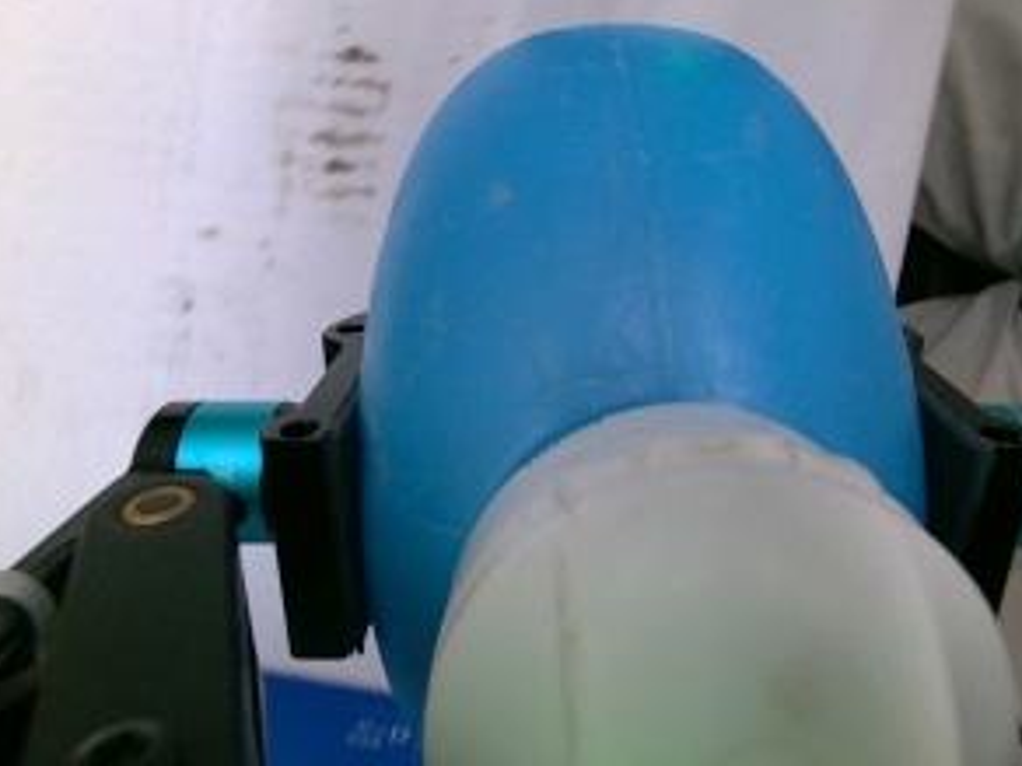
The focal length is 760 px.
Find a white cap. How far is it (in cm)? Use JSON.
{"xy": [712, 613], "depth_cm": 5.2}
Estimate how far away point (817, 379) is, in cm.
7.9
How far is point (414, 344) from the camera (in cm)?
8.1
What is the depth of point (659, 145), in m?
0.084
